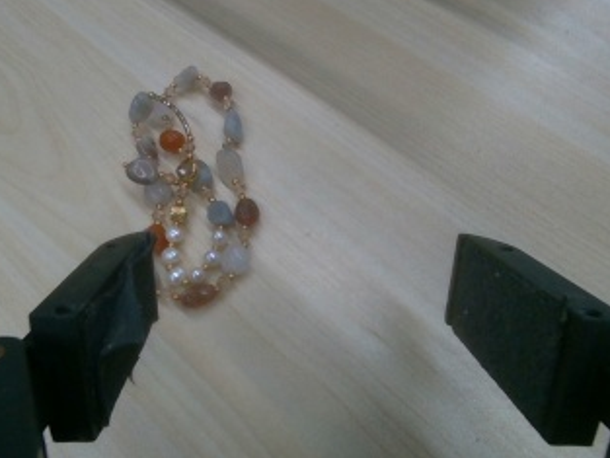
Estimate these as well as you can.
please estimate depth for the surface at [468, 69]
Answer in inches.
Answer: Approx. 6.5 in
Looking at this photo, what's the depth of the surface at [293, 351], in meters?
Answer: Approx. 0.122 m
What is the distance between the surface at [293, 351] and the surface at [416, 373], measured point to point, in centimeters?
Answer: Approx. 3.4 cm
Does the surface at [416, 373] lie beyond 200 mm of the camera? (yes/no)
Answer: No
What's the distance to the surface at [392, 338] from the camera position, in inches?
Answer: Approx. 4.9 in
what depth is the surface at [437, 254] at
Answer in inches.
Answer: Approx. 5.3 in
